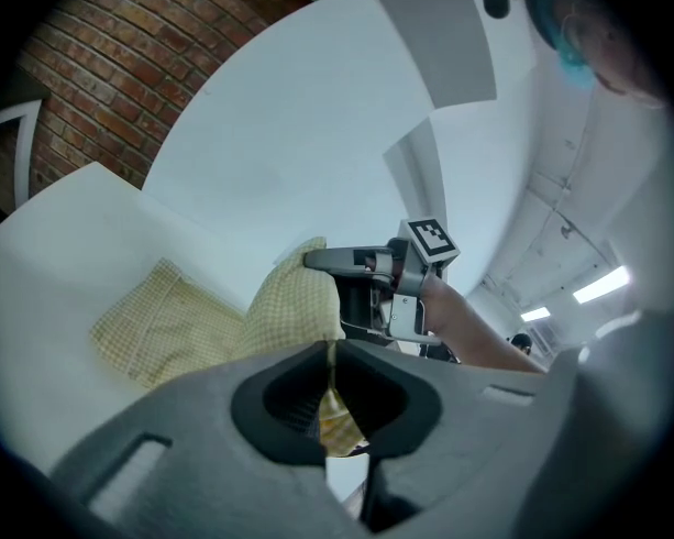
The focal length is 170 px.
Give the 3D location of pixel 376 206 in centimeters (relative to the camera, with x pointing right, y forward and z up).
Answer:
(19.0, 74.7, 30.0)

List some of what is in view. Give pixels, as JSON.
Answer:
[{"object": "pinched cloth", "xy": [330, 407]}]

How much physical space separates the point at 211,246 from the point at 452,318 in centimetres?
48.1

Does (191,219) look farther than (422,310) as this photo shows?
Yes

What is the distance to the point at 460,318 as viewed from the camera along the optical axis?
165 mm

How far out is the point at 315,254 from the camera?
7.24 inches

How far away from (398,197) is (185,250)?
861 mm

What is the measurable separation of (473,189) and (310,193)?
0.976 meters

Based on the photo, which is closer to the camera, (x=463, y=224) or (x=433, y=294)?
(x=433, y=294)

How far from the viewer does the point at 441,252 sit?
16.8 centimetres

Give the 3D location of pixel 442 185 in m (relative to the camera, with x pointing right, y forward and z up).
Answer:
(0.485, 0.634, 0.378)

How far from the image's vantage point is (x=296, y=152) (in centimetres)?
31.8

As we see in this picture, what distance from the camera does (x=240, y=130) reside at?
0.239 meters

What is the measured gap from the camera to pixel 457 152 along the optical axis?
0.518 meters

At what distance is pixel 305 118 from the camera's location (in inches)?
10.66

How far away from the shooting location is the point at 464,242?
1.214 metres

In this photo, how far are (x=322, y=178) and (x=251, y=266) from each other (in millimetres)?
307

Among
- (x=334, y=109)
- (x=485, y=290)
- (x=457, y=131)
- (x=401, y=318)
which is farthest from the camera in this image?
(x=485, y=290)
